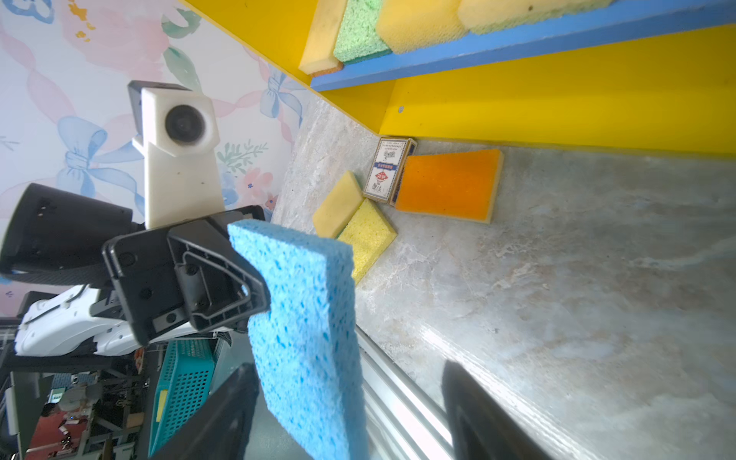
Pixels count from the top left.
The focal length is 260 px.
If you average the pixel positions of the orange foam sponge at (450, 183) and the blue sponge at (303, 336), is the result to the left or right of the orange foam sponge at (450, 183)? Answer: left
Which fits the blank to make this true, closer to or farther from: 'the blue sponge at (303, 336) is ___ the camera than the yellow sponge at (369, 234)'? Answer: closer to
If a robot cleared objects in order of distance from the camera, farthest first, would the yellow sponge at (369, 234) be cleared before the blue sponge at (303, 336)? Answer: yes
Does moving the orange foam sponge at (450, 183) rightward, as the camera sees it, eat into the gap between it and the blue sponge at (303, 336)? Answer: no
